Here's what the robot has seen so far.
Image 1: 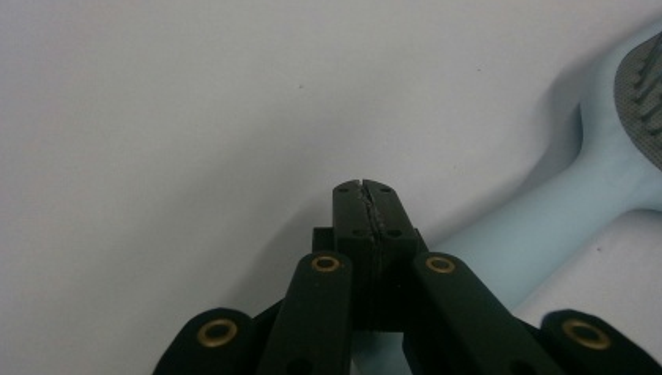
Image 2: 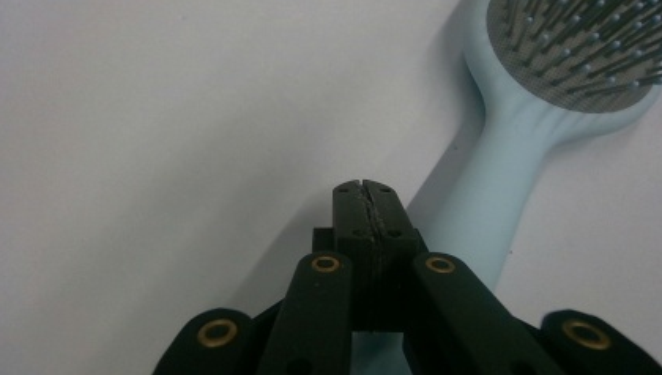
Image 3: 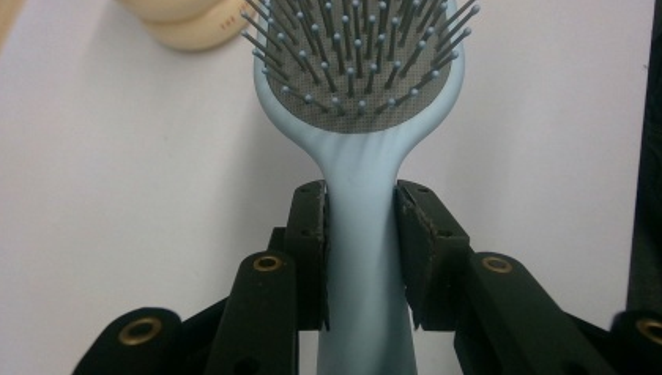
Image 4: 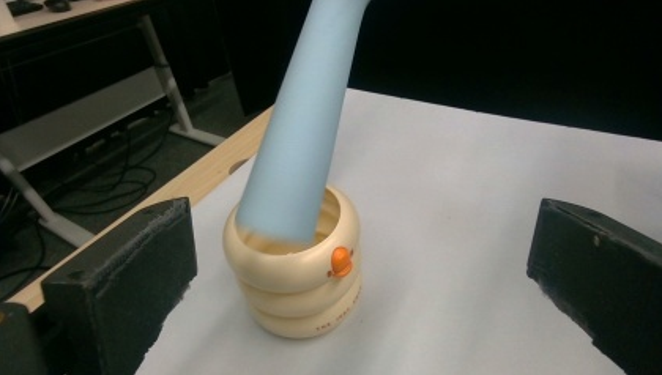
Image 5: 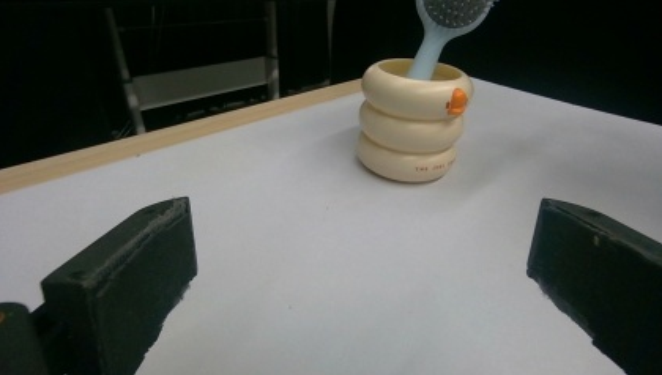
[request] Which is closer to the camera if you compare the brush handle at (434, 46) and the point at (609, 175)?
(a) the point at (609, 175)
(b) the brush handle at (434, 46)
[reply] (b) the brush handle at (434, 46)
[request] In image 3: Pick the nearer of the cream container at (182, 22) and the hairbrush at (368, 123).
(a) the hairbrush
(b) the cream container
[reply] (a) the hairbrush
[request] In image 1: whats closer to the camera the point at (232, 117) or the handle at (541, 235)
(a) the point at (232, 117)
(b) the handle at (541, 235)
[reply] (b) the handle at (541, 235)
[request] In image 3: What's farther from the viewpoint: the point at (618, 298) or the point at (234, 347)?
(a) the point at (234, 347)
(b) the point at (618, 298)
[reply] (b) the point at (618, 298)
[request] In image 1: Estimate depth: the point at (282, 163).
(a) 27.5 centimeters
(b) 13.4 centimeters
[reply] (b) 13.4 centimeters
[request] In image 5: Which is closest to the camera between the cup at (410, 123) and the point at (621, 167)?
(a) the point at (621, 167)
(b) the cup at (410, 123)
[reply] (b) the cup at (410, 123)
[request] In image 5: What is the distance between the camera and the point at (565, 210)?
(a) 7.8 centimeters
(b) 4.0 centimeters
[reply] (a) 7.8 centimeters
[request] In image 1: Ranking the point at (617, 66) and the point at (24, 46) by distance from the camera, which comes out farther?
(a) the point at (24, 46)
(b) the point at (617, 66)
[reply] (a) the point at (24, 46)
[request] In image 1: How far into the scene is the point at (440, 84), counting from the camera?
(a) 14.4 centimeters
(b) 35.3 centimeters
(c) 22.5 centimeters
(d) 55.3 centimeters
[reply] (a) 14.4 centimeters
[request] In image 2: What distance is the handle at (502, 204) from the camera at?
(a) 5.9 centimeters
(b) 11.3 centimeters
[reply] (b) 11.3 centimeters
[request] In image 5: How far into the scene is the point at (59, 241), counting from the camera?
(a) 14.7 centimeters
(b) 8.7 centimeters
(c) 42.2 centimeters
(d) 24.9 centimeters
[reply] (d) 24.9 centimeters
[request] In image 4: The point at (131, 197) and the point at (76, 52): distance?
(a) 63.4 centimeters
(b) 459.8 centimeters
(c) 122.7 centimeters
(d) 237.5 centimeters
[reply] (a) 63.4 centimeters
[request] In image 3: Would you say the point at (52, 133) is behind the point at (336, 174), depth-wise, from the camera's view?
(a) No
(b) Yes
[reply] (b) Yes
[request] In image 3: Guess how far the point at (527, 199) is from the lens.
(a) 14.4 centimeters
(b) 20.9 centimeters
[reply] (b) 20.9 centimeters
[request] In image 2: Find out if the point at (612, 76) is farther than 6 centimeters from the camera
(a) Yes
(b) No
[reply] (a) Yes
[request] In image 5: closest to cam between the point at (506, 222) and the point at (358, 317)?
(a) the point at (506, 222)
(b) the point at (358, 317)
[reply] (b) the point at (358, 317)
